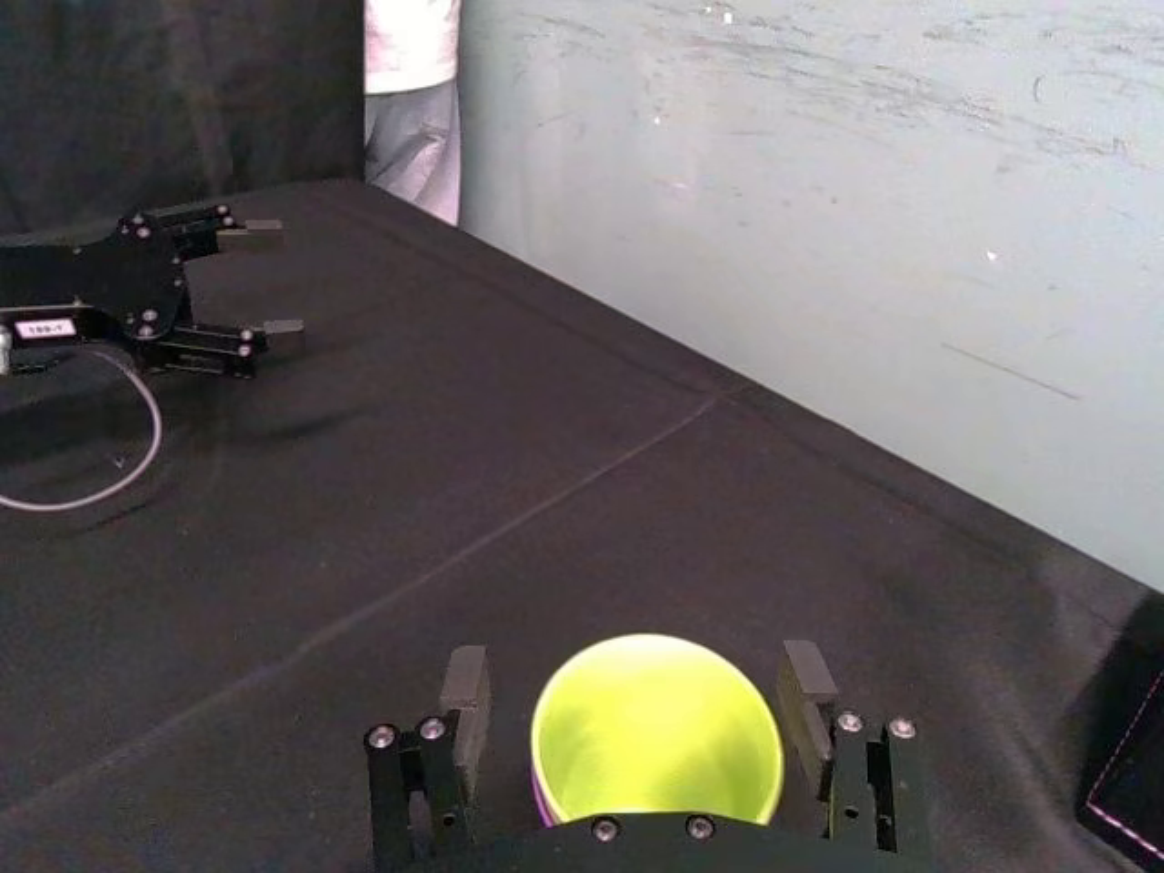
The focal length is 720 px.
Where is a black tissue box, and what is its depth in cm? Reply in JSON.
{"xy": [1121, 810], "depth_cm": 24.8}
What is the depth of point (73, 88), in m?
0.62
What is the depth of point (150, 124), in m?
0.67
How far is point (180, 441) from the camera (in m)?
0.42
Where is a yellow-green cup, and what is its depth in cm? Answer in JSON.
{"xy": [648, 722], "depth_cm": 22.4}
